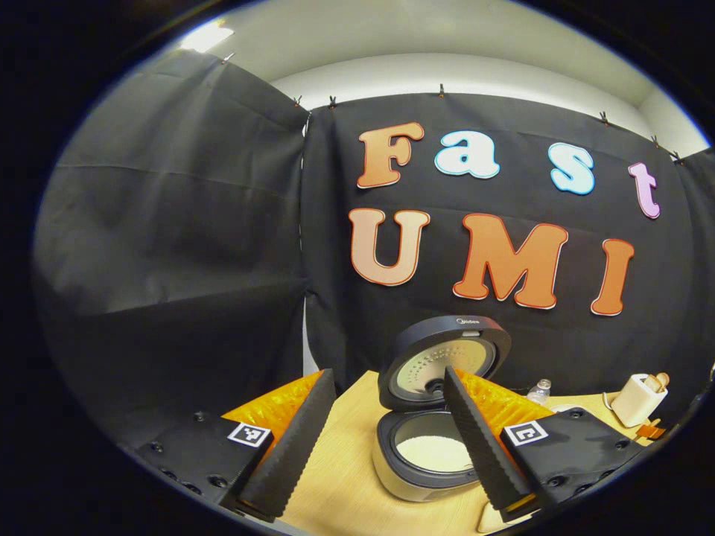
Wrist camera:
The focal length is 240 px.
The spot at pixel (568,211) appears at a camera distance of 0.530 m.
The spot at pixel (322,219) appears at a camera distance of 0.999 m.
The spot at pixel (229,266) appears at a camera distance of 0.691 m.
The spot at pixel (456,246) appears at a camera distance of 0.727 m.
